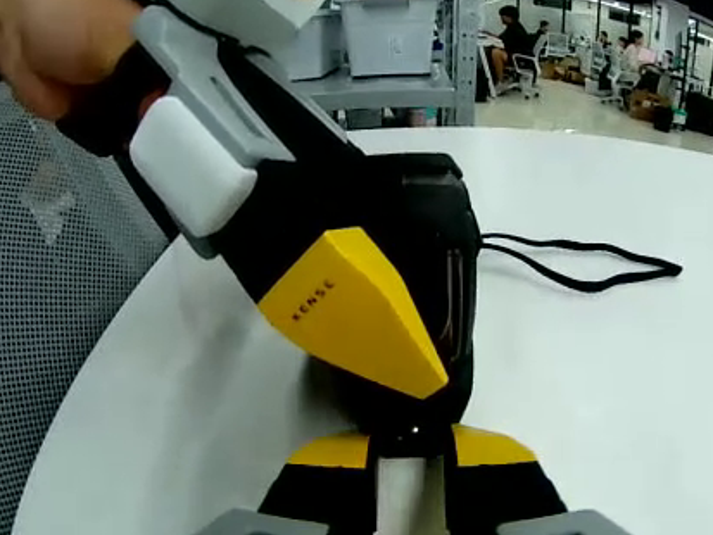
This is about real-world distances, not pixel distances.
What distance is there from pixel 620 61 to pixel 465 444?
5339 millimetres

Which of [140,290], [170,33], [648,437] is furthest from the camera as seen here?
[140,290]

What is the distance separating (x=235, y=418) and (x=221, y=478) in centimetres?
2.9

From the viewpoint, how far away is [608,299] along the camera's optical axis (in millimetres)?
165

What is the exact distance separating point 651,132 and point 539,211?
4.146 m

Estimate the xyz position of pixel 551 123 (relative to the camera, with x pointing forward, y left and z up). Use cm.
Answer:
(292.7, -182.6, 139.3)

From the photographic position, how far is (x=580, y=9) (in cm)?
397.5

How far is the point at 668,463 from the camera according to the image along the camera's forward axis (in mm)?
87

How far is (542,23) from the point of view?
426.2 centimetres

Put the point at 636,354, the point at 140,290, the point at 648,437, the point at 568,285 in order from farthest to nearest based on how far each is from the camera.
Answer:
the point at 140,290, the point at 568,285, the point at 636,354, the point at 648,437

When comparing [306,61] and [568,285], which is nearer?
[568,285]

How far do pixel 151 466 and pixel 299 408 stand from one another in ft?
0.246

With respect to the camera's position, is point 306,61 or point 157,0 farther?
point 306,61

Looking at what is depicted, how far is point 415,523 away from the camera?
100 mm

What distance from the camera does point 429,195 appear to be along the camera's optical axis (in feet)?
0.327

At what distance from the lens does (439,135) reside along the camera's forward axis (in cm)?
39.9

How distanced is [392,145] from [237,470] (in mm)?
347

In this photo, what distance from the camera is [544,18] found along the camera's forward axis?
14.075 ft

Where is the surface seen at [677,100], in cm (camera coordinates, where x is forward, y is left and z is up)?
(280.8, -384.7, 207.5)

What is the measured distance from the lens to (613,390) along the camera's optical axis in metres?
0.122

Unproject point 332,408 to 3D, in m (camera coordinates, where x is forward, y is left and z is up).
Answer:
(0.143, 0.011, -0.058)

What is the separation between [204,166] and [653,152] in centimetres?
51.5

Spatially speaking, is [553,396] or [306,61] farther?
[306,61]
